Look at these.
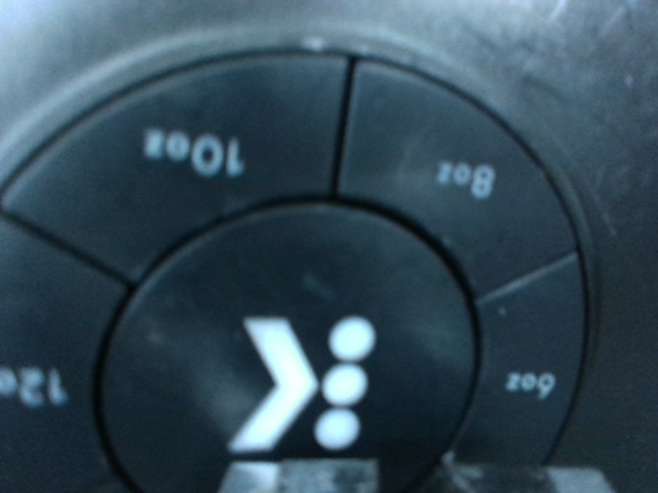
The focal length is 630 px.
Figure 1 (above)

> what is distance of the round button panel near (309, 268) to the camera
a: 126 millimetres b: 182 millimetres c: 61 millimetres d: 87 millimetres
c
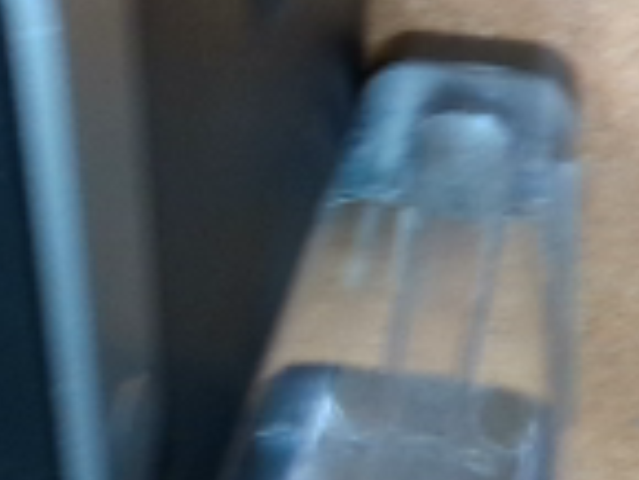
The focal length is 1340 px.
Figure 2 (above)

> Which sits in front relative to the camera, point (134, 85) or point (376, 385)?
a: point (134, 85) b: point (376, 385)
a
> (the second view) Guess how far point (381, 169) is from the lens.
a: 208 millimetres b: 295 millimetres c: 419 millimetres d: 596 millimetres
c
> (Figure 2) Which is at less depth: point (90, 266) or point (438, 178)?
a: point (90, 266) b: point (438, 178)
a
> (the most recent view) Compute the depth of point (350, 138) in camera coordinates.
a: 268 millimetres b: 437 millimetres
b
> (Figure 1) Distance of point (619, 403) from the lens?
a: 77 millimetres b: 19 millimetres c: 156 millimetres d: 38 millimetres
a
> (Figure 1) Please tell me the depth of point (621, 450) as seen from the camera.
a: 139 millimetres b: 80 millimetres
b
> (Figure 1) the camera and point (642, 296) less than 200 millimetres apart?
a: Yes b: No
a
